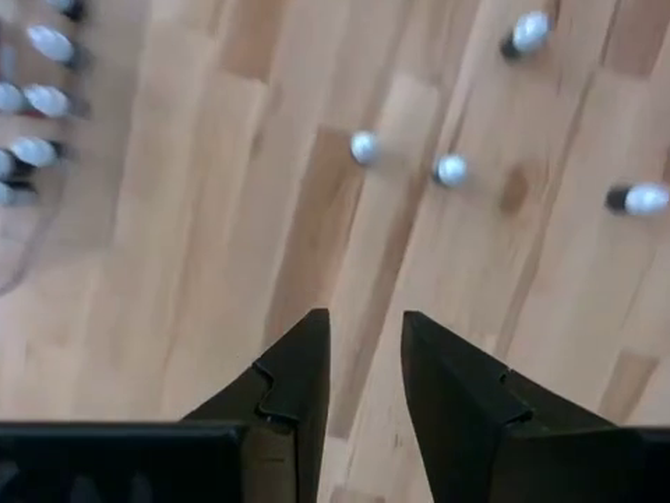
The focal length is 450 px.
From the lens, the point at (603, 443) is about 42 millimeters away.
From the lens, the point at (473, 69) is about 324 millimeters away.
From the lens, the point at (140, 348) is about 352 millimeters away.
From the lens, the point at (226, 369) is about 353 millimeters away.
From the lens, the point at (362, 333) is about 349 millimeters away.
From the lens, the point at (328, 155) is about 332 millimeters away.
